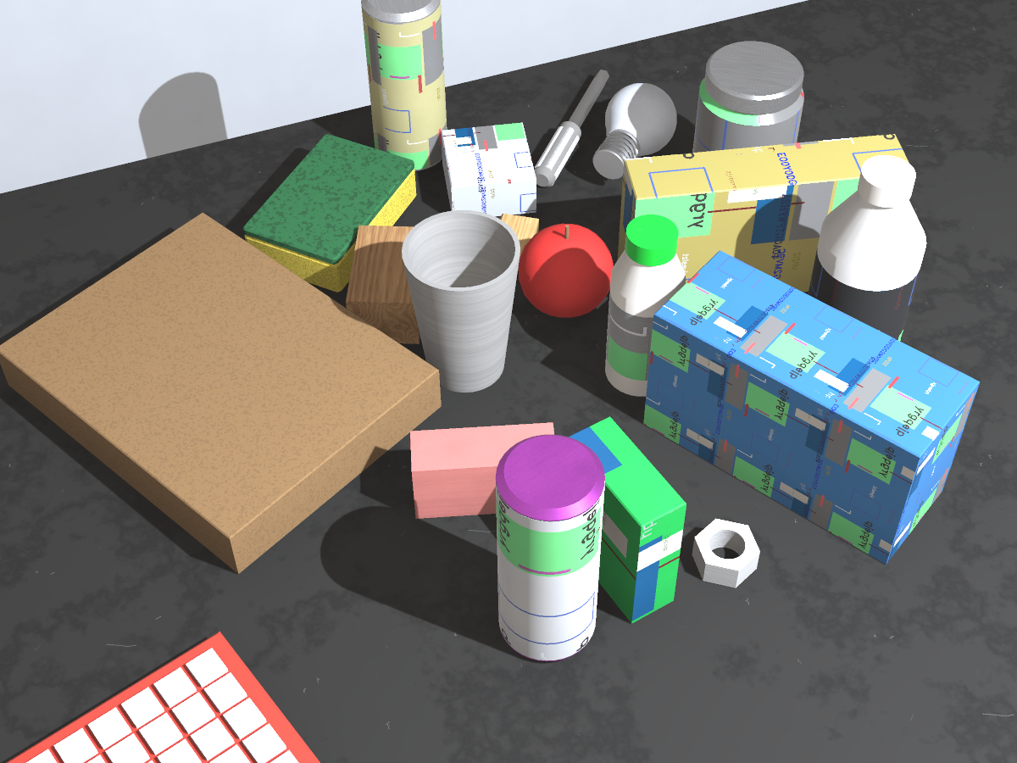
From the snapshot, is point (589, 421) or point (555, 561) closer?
point (555, 561)

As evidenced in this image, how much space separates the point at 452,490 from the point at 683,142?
379 mm

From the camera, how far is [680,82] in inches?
44.74

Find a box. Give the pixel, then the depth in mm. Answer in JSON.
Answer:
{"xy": [805, 403], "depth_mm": 795}

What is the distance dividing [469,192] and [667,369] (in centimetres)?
23.3

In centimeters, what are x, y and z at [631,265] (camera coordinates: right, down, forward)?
(7.2, -6.7, 85.5)

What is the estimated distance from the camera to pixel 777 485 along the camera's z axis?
855 millimetres

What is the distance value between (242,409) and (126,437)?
0.224ft

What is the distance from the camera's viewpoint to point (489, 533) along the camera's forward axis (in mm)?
851

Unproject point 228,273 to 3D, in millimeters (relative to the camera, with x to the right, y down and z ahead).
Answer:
(-180, -69, 948)

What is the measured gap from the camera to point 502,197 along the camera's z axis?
1022 millimetres

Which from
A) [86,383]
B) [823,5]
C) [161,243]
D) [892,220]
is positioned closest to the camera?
[892,220]

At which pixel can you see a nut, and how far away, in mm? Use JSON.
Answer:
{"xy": [730, 540], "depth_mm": 837}

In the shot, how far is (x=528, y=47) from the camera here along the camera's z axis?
1.444 metres

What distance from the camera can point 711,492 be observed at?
87.0 cm

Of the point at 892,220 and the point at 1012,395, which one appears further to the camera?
the point at 1012,395

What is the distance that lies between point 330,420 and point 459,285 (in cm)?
12.7

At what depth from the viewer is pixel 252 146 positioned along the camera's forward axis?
1089mm

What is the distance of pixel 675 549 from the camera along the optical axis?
0.780 metres
